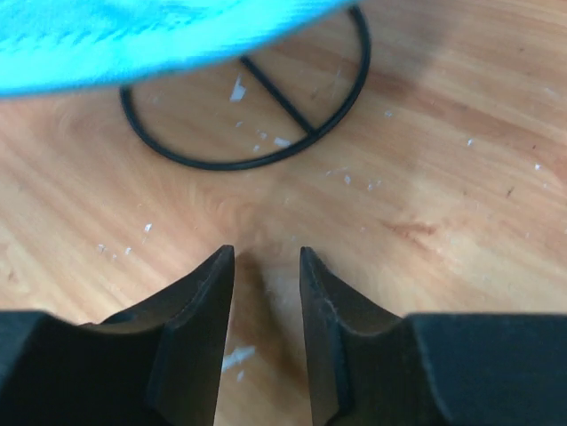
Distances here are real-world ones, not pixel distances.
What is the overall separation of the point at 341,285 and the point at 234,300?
69mm

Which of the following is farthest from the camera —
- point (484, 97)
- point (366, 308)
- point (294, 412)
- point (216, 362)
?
point (484, 97)

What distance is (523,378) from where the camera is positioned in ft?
0.098

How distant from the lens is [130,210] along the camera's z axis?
17.6cm

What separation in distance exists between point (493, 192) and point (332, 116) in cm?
8.1

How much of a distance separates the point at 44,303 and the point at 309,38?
0.642 feet

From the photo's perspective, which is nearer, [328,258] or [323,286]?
[323,286]

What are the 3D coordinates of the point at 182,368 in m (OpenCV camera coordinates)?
(-0.022, 0.033, 0.074)

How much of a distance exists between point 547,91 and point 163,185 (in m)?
0.193

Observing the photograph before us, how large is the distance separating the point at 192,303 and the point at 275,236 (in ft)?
0.254

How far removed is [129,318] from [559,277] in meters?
0.156

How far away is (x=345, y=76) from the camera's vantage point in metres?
0.182

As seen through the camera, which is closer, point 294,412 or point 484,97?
point 294,412

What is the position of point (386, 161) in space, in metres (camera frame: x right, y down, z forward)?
(0.049, -0.024, 0.164)

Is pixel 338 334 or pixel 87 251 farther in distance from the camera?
pixel 87 251

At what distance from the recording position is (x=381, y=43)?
0.611ft

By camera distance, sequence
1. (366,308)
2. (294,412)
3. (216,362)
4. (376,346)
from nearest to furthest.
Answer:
(376,346) < (366,308) < (216,362) < (294,412)

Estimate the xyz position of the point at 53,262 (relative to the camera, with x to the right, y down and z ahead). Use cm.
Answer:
(-11.6, 2.5, 17.2)

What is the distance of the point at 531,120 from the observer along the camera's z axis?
160 millimetres

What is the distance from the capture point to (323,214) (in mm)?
160

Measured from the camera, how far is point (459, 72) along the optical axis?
17.3cm

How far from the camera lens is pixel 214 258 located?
127 mm

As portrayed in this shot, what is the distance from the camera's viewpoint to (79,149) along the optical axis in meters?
0.193
